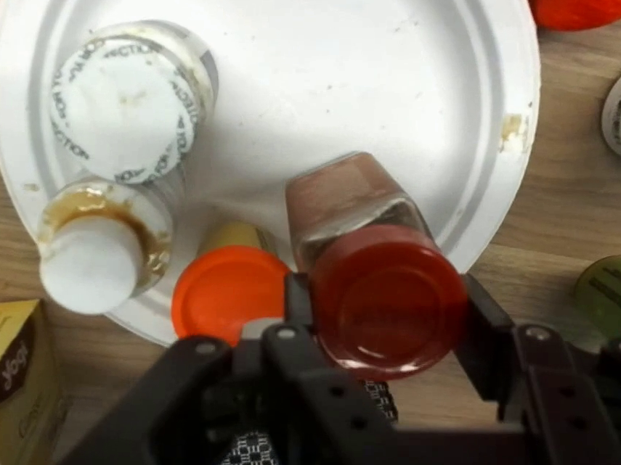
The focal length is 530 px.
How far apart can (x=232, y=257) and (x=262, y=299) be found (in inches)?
0.80

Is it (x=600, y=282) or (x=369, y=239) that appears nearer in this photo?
(x=369, y=239)

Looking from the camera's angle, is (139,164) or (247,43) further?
(247,43)

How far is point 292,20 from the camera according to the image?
215mm

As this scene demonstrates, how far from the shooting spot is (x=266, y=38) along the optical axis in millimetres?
217

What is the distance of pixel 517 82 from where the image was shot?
0.712 ft

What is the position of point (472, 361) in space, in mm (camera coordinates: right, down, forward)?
(45, 36, 150)

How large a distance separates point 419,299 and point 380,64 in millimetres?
117

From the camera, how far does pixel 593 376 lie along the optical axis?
0.392 feet

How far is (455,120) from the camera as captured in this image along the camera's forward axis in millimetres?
236

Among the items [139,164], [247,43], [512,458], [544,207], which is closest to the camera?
[512,458]

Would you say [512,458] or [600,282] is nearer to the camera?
[512,458]

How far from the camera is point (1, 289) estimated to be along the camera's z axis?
248mm

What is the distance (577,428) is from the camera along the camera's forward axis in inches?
3.53

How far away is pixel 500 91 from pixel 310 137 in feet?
0.26

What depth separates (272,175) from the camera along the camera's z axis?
0.24 metres

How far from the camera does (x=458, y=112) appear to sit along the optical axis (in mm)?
235

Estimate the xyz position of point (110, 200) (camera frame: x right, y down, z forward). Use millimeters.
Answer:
(-60, -10, 158)

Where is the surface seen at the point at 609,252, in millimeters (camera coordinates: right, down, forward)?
(151, 10, 278)

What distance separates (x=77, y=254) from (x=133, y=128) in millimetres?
38

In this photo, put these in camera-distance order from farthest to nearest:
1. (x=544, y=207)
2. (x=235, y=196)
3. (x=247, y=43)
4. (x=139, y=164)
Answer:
1. (x=544, y=207)
2. (x=235, y=196)
3. (x=247, y=43)
4. (x=139, y=164)

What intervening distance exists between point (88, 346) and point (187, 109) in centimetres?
17.1

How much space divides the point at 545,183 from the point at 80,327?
0.24 meters
